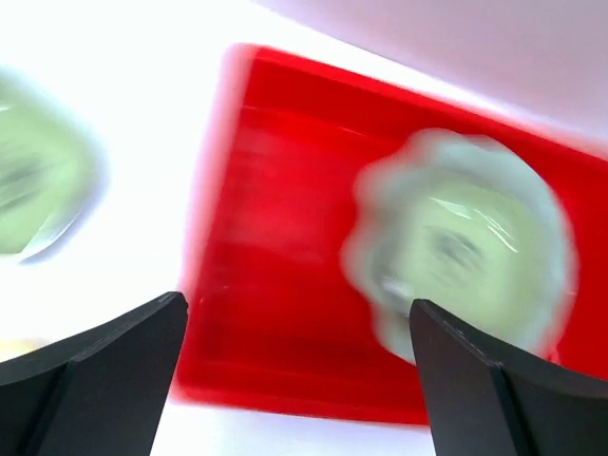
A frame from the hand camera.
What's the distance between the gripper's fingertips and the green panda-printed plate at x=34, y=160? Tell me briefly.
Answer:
Roughly 0.326 metres.
